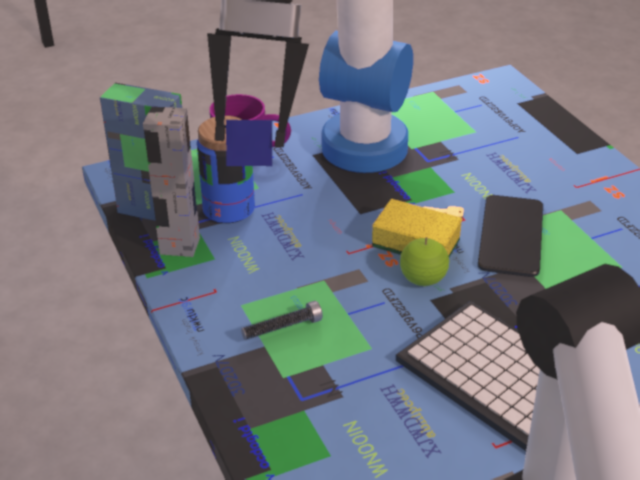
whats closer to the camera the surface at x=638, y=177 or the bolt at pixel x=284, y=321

the bolt at pixel x=284, y=321

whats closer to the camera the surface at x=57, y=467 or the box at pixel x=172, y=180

the box at pixel x=172, y=180

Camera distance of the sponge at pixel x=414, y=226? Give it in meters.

approx. 1.29 m

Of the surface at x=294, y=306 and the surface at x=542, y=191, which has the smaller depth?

the surface at x=294, y=306

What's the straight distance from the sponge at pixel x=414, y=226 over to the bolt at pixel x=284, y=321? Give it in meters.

approx. 0.22 m

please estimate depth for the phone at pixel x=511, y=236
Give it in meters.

approx. 1.31 m

